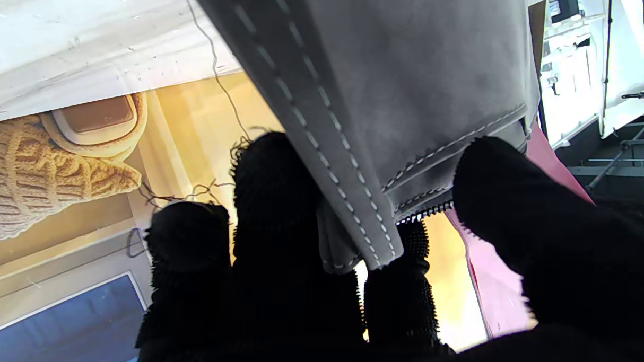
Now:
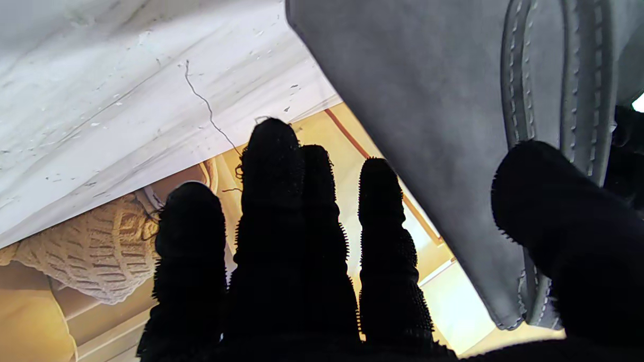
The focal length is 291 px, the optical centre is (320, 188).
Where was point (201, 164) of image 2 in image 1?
[128, 96]
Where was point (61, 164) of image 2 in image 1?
out of view
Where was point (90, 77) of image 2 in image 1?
out of view
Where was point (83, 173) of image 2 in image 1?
out of view
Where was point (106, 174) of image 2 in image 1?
[1, 82]
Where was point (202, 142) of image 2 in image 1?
[131, 68]
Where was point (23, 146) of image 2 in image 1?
out of view
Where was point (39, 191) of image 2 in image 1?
out of view
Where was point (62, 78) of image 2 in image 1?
out of view
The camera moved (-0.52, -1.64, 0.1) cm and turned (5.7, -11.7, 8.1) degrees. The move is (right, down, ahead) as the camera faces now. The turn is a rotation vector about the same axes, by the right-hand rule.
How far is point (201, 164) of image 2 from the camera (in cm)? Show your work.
In image 1: (128, 96)
Lens distortion: small
With the camera's turn undone = (128, 96) rotated by (-5.7, 11.7, -8.1) degrees = (199, 155)
Parallax in y = 155 - 164 = -9 px, too small to triangulate
Depth by eye: about 51.8 cm
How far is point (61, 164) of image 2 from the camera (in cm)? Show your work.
In image 1: out of view, so can't triangulate
Depth by eye: about 26.3 cm
